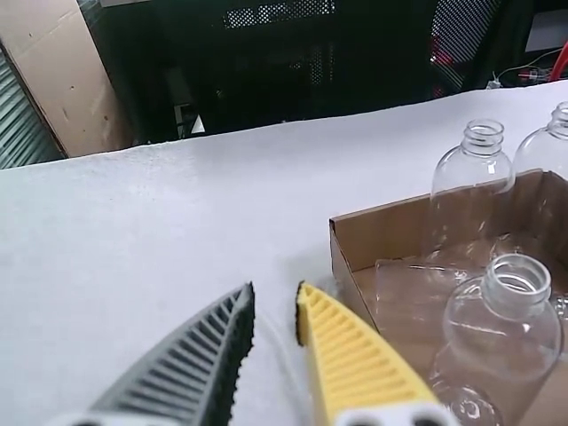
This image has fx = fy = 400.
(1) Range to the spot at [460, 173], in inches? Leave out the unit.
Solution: 9
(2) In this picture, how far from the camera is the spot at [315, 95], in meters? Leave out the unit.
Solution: 0.59
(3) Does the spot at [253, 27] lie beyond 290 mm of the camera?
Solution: Yes.
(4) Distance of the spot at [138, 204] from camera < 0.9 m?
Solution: Yes.
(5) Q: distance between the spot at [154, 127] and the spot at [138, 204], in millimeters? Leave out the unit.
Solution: 1468
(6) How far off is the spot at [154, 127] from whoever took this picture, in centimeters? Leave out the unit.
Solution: 173
